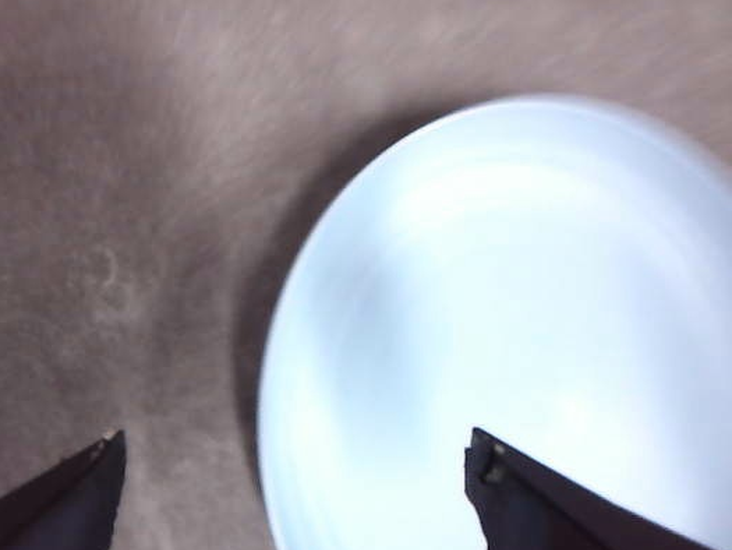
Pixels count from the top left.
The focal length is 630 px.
Wrist image vertical direction from the gripper axis for the plate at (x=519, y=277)	Up.
the plate axial distance ahead of gripper	9.2 centimetres.
the plate left/right of gripper	Right.
